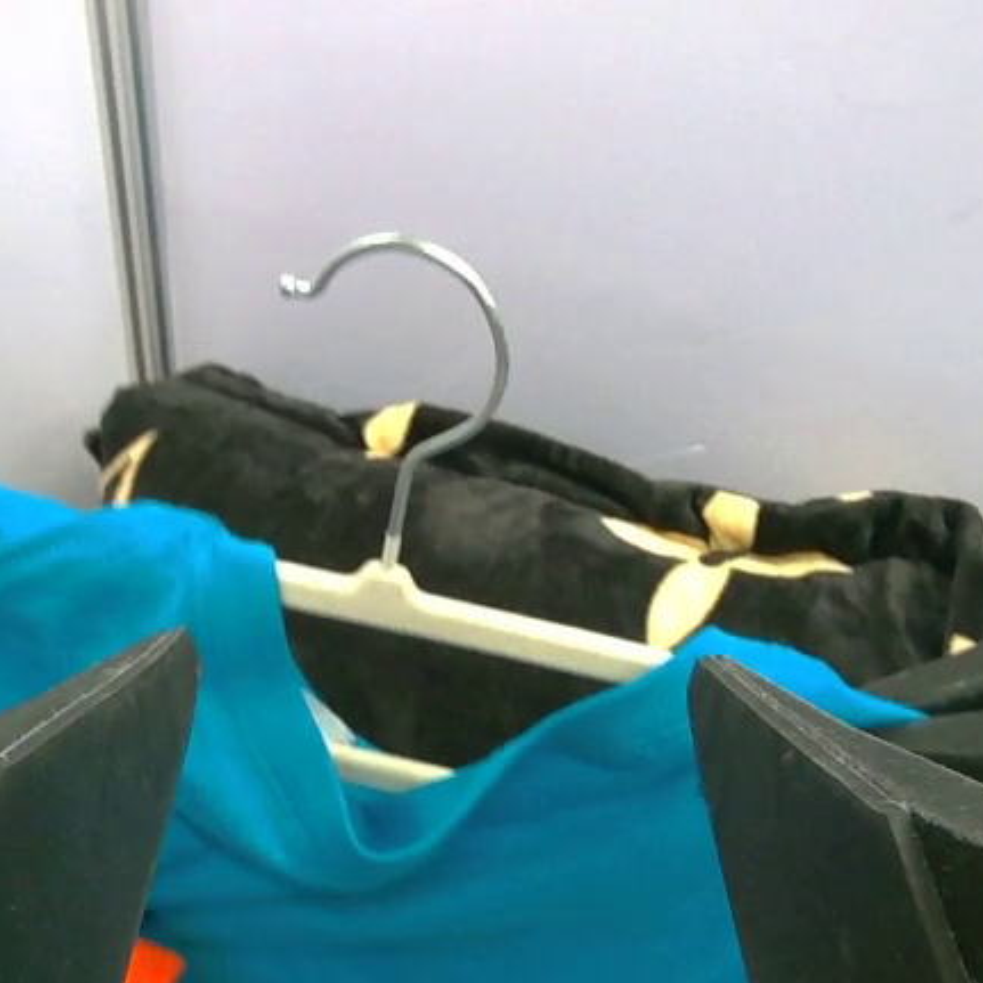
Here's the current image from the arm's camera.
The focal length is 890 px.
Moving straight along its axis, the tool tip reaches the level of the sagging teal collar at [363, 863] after 6 millimetres.
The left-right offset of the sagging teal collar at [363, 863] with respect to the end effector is 21 millimetres left.
